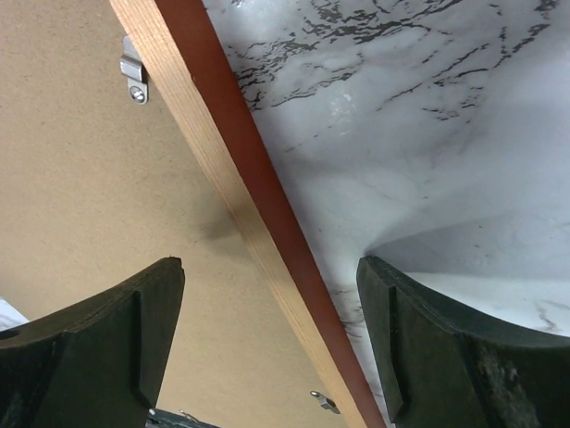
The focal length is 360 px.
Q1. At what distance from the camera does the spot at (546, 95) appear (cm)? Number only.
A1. 8.8

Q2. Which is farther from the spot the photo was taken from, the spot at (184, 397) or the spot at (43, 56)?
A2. spot at (184, 397)

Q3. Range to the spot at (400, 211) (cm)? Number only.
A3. 12.7

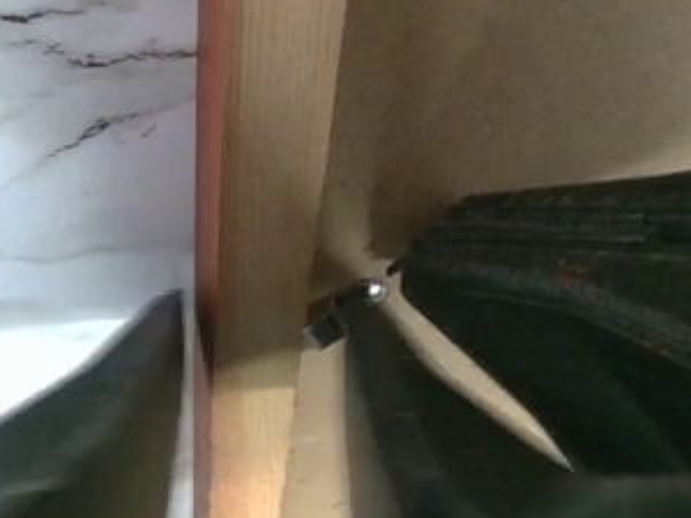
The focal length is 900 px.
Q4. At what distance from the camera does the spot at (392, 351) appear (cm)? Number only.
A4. 11.7

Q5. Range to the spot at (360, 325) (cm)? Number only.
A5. 12.7

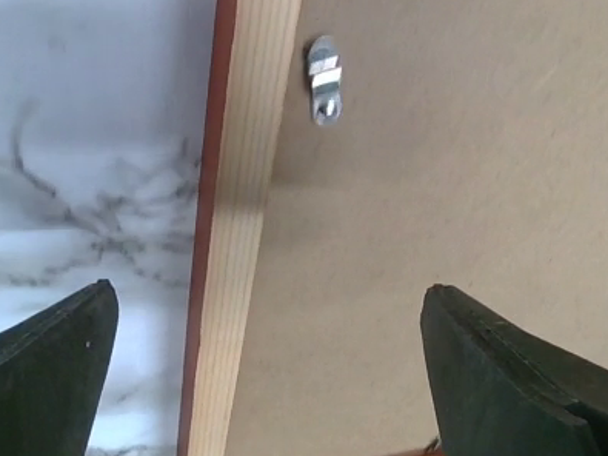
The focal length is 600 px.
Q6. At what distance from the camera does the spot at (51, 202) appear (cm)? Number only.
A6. 15.8

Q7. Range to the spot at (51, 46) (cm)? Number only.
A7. 13.4

